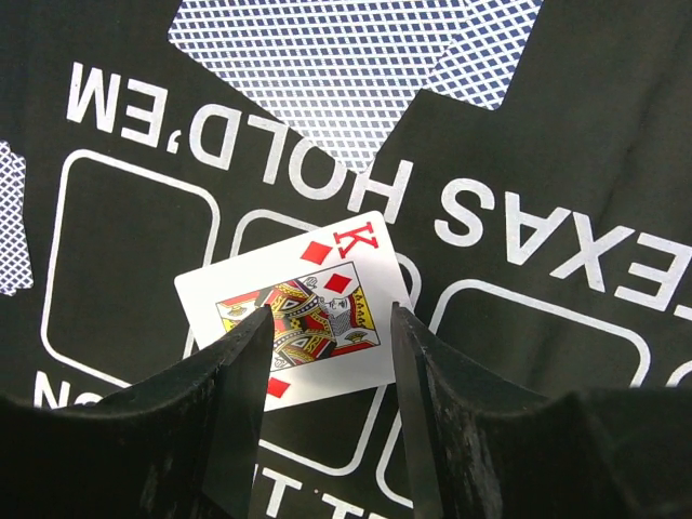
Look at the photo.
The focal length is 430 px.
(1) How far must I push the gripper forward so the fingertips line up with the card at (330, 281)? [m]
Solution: About 0.014 m
